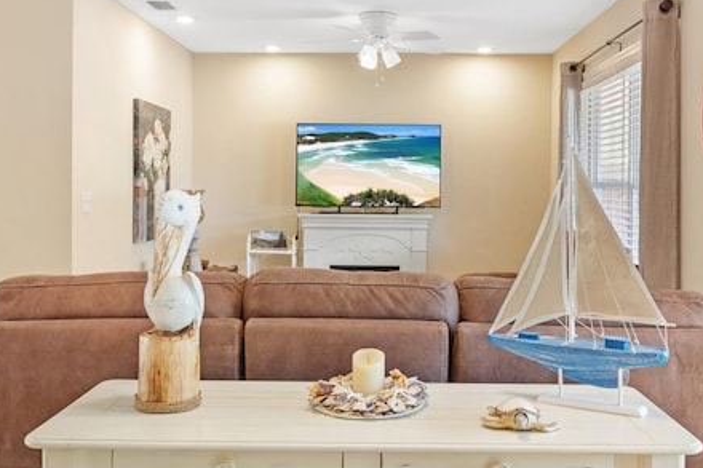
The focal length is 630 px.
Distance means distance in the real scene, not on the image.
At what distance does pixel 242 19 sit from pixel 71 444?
405 centimetres

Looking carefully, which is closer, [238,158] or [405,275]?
[405,275]

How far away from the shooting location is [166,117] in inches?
213

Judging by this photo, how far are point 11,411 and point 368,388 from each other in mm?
1055

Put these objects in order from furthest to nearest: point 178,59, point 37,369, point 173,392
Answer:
1. point 178,59
2. point 37,369
3. point 173,392

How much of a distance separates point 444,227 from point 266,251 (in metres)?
1.73

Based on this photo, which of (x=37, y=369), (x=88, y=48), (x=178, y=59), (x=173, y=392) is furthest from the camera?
(x=178, y=59)

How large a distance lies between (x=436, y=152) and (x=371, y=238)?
1028mm

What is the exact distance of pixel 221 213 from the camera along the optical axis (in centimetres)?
629

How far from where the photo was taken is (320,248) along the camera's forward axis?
6.01 m

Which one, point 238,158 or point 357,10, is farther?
point 238,158

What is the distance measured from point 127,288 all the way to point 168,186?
12.1ft

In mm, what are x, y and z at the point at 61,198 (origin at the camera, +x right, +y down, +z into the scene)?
(-1719, -213, 3826)

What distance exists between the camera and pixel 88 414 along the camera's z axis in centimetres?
152

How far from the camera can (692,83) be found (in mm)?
3126

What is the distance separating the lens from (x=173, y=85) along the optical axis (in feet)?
18.4

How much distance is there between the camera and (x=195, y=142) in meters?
6.25

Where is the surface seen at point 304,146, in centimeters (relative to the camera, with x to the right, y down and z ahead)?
(-44, -84, 601)

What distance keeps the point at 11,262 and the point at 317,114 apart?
314 centimetres

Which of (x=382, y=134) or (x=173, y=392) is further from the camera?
(x=382, y=134)

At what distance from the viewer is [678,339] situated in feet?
5.76

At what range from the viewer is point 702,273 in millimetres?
3080

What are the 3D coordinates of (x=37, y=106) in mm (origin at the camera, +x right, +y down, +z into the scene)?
(-1857, -761, 3788)
